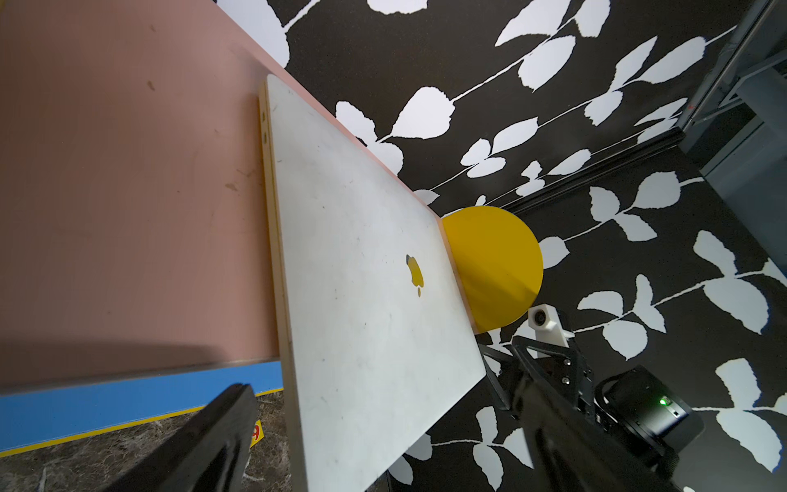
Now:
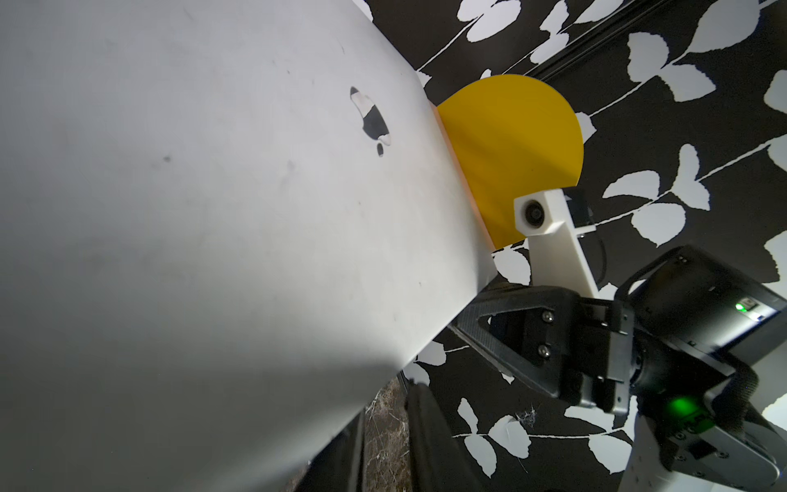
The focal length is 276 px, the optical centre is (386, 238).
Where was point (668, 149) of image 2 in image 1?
[627, 276]
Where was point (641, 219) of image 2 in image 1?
[610, 333]
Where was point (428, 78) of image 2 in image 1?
[437, 195]
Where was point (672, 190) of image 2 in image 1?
[633, 310]
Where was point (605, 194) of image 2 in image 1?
[579, 306]
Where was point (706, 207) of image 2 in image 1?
[663, 329]
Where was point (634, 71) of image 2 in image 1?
[596, 213]
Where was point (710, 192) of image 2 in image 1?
[664, 317]
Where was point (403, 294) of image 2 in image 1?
[410, 321]
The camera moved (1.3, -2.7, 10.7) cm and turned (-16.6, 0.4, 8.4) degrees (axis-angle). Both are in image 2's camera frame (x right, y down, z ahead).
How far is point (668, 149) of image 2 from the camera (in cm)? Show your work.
Same point in image 1: (627, 276)
Lens distortion: small
Corrected for the turn = (627, 276) rotated by (16.6, -0.4, -8.4) degrees = (626, 159)
Parallax in x = 626 − 668 = -42 px
Pixels from centre = 626 − 386 = 240 px
Depth = (focal length × move right − pixels from centre × move ahead) / parallax = (276 × 1.3 − 240 × 10.7) / (-42) = (358.8 − 2568) / (-42) = -2209.2 / (-42) = 52.6 cm
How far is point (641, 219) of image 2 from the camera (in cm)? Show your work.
Same point in image 1: (610, 333)
Lens distortion: small
Corrected for the turn = (610, 333) rotated by (16.6, -0.4, -8.4) degrees = (604, 218)
Parallax in x = 604 − 641 = -37 px
Pixels from centre = 604 − 386 = 218 px
Depth = (focal length × move right − pixels from centre × move ahead) / parallax = (276 × 1.3 − 218 × 10.7) / (-37) = (358.8 − 2332.6) / (-37) = -1973.8 / (-37) = 53.3 cm
